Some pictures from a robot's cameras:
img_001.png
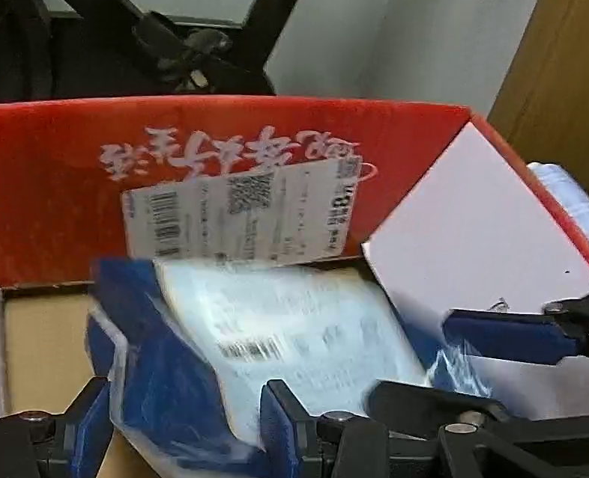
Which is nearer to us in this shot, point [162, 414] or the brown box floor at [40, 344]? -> point [162, 414]
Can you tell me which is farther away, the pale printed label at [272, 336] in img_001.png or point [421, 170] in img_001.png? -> point [421, 170] in img_001.png
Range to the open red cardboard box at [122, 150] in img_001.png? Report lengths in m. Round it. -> 0.24 meters
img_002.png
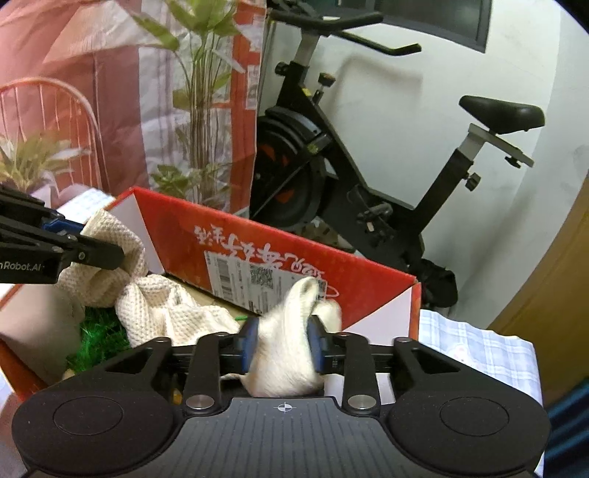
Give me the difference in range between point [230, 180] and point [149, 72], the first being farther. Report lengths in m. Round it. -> 0.41 meters
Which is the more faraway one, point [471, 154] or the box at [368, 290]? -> point [471, 154]
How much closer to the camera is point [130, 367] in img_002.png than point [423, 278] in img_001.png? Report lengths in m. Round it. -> 0.25 meters
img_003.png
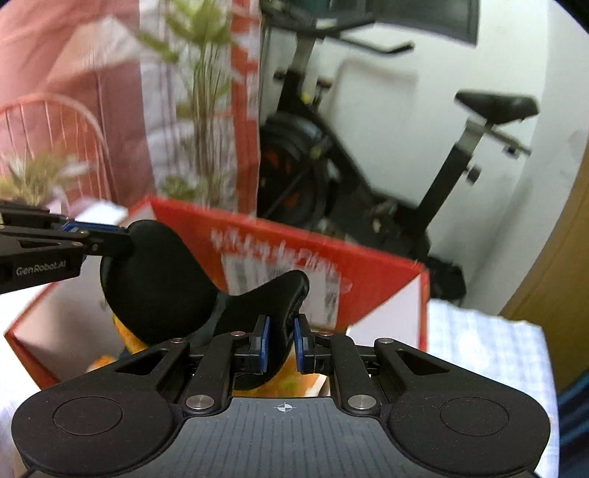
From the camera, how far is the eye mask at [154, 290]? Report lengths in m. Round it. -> 0.18 meters
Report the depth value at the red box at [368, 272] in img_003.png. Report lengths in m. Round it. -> 0.24 meters
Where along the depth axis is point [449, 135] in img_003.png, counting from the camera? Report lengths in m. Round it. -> 0.79 meters
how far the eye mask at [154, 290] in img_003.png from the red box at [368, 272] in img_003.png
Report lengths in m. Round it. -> 0.18 meters
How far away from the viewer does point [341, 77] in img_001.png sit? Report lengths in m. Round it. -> 1.26 meters
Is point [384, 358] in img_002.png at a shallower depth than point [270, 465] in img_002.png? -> no
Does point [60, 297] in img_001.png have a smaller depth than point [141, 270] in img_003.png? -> no
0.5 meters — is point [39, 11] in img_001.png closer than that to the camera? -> no
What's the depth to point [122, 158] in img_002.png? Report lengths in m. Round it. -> 0.55 meters
